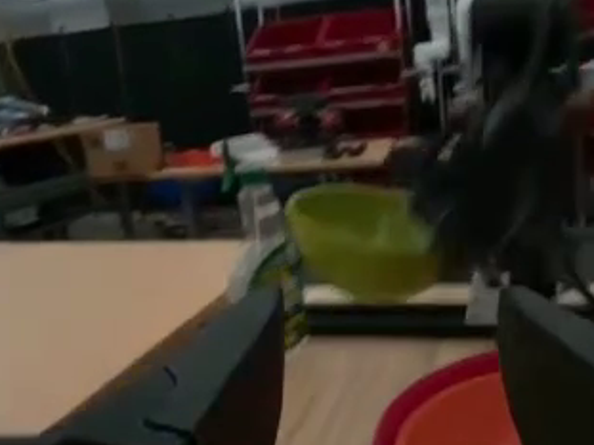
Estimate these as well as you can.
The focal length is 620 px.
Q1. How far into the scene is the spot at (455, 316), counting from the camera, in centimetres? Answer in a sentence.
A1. Relative to the camera, the spot at (455, 316) sits at a depth of 78 centimetres.

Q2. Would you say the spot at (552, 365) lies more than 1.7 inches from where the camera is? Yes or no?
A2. yes

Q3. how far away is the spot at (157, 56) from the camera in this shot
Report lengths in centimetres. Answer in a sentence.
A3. The camera sees the spot at (157, 56) at a depth of 489 centimetres.

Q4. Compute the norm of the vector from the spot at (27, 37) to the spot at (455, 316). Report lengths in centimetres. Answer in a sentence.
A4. Measured in 3D, the distance from the spot at (27, 37) to the spot at (455, 316) is 551 centimetres.

